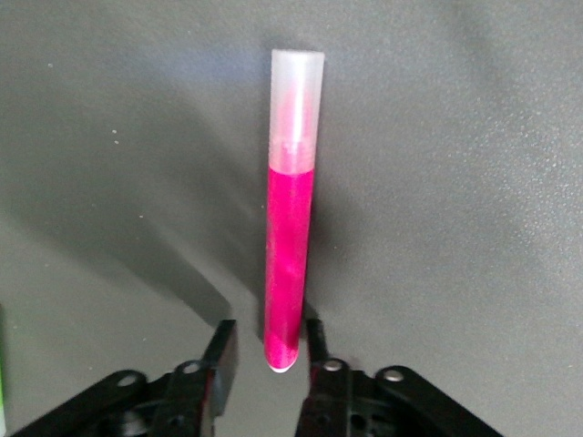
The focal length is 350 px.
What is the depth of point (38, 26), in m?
0.111
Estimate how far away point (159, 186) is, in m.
0.133
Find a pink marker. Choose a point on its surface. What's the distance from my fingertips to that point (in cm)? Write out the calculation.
Where the fingertips would meet: at (272, 355), depth: about 16.4 cm
Pink marker: at (296, 70), depth: about 9.9 cm
Forward = object depth - fingertip depth = 9.9 - 16.4 = -6.5 cm
Right of the fingertips: about 1.1 cm
Down from the fingertips: about -10.5 cm
Distance = sqrt(forward^2 + right^2 + down^2) = sqrt((-6.5)^2 + 1.1^2 + (-10.5)^2) = 12.4 cm
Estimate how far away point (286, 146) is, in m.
0.107
